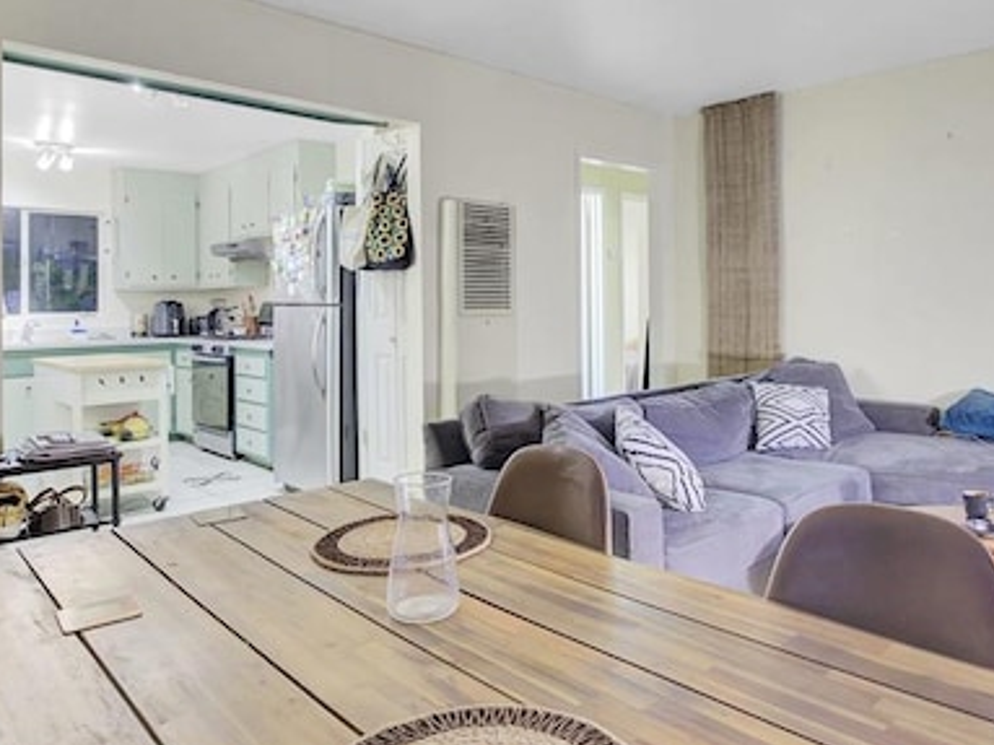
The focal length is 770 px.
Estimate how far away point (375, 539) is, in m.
1.463
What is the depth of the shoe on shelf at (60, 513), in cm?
254.9
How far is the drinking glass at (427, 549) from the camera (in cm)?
113.6
